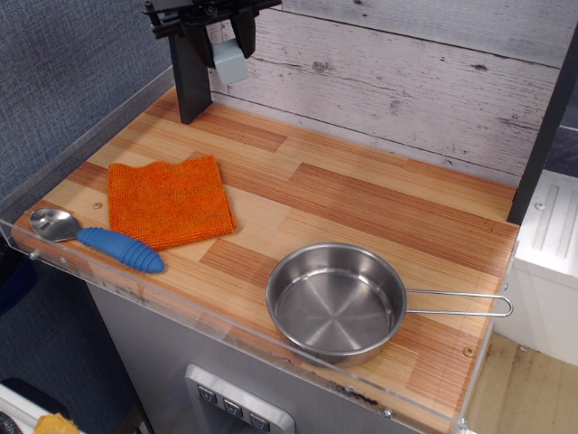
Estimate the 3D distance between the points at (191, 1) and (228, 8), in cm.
3.1
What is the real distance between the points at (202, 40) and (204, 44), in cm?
0.5
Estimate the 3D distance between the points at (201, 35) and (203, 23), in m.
0.010
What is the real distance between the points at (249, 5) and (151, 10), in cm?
7.3
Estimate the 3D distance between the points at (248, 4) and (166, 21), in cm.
6.5
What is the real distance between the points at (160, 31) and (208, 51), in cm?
4.0
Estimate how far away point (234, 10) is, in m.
0.422
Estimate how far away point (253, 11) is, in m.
0.430
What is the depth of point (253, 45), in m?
0.453
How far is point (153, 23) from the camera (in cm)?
42.3
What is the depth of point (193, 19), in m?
0.418
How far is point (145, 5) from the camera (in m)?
0.410
